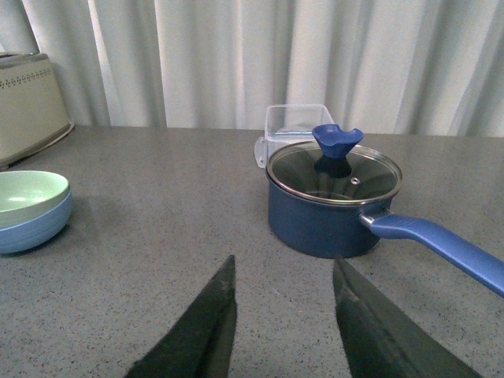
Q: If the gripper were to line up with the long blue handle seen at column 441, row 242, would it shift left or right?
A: That's right.
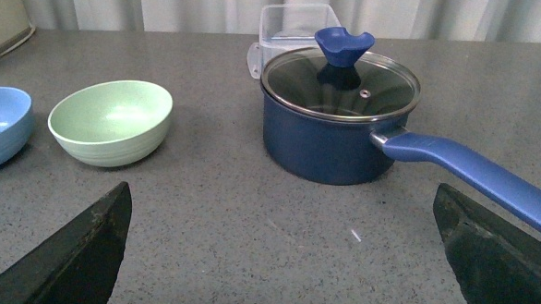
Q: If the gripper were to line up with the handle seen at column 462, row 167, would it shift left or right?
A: That's right.
